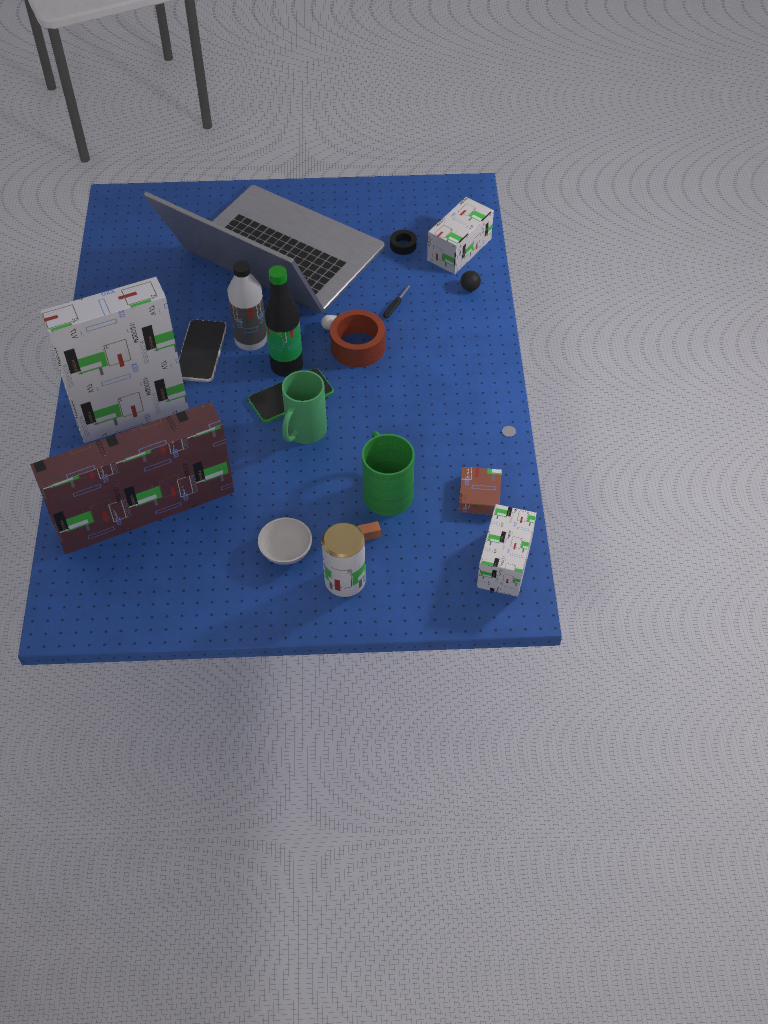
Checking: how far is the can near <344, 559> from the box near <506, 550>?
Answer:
0.9 feet
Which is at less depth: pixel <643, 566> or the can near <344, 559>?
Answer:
the can near <344, 559>
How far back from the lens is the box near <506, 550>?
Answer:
6.3 feet
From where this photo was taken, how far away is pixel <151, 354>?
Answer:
6.7 feet
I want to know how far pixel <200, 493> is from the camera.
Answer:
6.7 feet
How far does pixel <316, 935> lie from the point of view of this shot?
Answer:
7.4 feet
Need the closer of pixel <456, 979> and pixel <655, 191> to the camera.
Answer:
pixel <456, 979>
